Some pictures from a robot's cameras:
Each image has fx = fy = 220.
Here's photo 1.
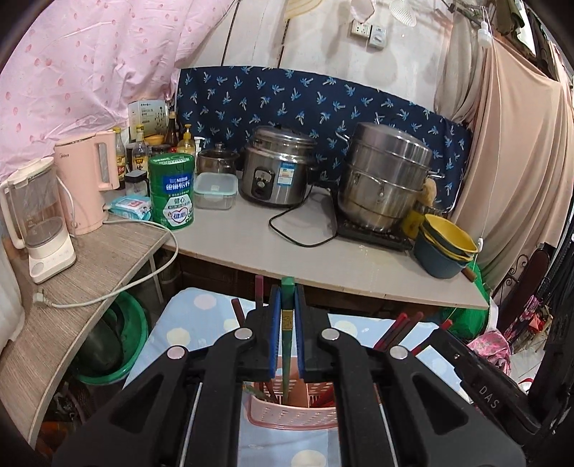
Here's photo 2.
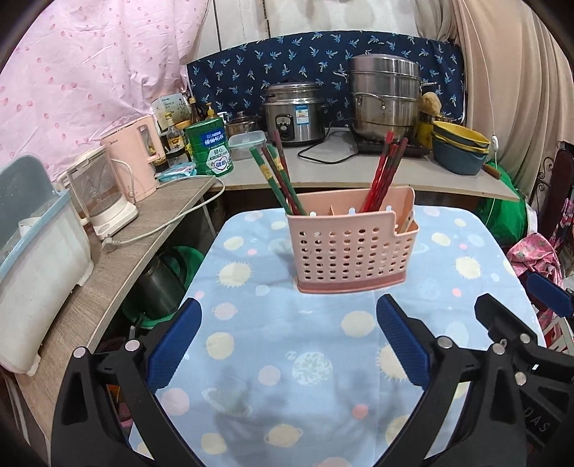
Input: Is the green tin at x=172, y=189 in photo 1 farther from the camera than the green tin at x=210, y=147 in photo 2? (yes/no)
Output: No
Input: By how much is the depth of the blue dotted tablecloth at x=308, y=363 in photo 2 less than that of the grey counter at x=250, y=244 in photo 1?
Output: 31.3 cm
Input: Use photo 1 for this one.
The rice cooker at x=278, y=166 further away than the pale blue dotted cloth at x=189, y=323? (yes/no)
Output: Yes
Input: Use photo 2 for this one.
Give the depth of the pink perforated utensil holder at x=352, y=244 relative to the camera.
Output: 27.7 cm
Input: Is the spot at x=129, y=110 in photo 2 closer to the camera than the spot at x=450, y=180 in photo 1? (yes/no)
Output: Yes
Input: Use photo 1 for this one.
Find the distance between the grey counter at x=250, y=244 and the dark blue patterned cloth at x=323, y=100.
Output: 66.8 cm
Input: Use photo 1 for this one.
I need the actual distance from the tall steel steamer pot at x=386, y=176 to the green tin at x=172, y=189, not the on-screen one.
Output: 57.3 cm
